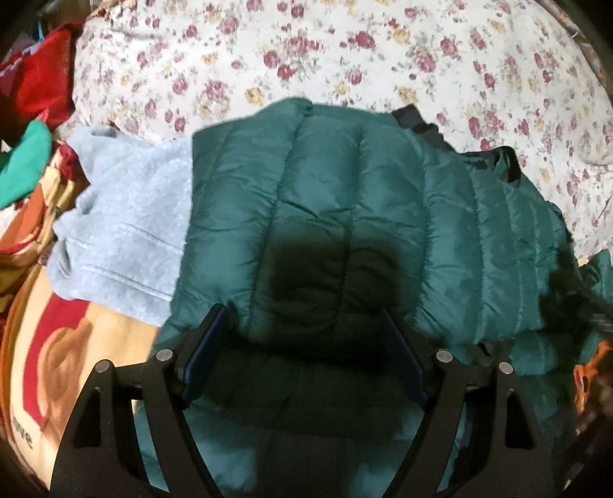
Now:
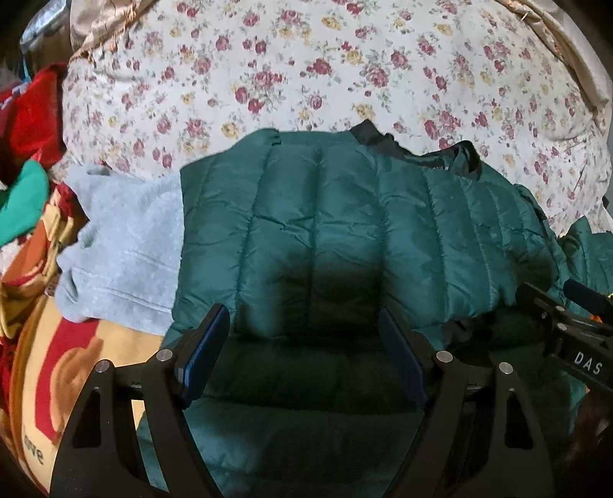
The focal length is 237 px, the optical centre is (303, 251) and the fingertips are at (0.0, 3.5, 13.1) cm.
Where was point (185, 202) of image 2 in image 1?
[195, 172]
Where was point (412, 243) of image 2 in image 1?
[456, 254]
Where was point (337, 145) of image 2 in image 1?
[381, 126]
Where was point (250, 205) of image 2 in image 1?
[275, 186]
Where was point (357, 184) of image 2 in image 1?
[402, 175]
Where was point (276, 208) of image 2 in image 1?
[306, 193]
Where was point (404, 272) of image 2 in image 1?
[444, 287]
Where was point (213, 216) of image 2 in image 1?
[227, 195]
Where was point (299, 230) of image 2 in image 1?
[332, 224]
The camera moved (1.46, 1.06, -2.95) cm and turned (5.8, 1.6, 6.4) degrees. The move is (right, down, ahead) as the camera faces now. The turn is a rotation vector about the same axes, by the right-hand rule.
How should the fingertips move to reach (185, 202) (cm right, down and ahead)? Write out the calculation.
Same point in image 1: (195, 172)
Lens distortion: too large to triangulate
Depth ≈ 18.5 cm
Right of the camera ≈ -10.3 cm
Down from the camera ≈ -4.3 cm
Offset = (right, down, depth) − fingertips = (-10.3, -4.3, 18.5) − (0.0, 3.5, 13.1) = (-10.3, -7.8, 5.4) cm
Between the fingers? no
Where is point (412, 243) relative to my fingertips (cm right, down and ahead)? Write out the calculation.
Same point in image 1: (456, 254)
Lens distortion: too large to triangulate
Depth ≈ 16.1 cm
Right of the camera ≈ 8.0 cm
Down from the camera ≈ -0.6 cm
Offset = (right, down, depth) − fingertips = (8.0, -0.6, 16.1) − (0.0, 3.5, 13.1) = (8.0, -4.1, 3.0) cm
Between the fingers? no
